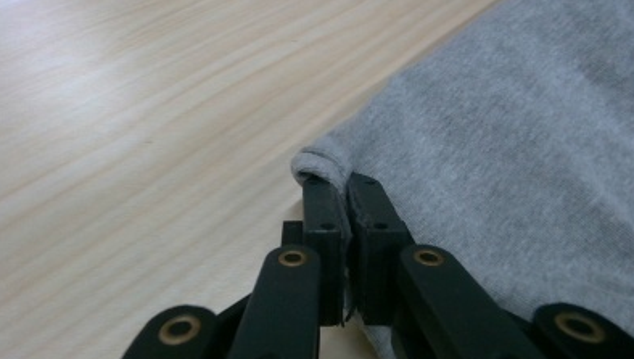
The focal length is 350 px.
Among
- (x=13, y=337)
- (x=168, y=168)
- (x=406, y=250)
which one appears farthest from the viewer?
(x=168, y=168)

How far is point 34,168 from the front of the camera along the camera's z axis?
136 millimetres

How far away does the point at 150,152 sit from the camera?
14.3 centimetres

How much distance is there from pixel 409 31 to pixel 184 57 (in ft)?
0.391

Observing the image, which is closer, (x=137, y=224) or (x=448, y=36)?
(x=137, y=224)

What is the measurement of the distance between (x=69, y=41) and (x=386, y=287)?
0.191m

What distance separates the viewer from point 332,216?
0.268ft

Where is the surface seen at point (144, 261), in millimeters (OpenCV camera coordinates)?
(-61, 29, 121)

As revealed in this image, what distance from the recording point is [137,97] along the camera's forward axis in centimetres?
15.6

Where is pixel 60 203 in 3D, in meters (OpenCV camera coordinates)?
(-0.097, 0.009, 0.130)

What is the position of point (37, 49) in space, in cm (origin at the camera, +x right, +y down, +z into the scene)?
(-13.6, -6.4, 16.6)

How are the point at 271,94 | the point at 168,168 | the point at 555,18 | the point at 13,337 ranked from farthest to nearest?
the point at 555,18 > the point at 271,94 > the point at 168,168 > the point at 13,337

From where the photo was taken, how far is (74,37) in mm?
172

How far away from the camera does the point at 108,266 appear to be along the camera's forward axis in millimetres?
120

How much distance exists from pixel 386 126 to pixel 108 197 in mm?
114

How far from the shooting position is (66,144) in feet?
0.466

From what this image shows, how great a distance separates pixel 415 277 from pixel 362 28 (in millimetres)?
159

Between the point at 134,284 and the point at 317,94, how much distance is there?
0.108m

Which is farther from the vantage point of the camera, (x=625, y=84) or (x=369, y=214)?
(x=625, y=84)

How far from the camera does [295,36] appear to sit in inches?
7.17

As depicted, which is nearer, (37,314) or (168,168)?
(37,314)

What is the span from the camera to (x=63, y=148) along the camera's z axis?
0.141 meters
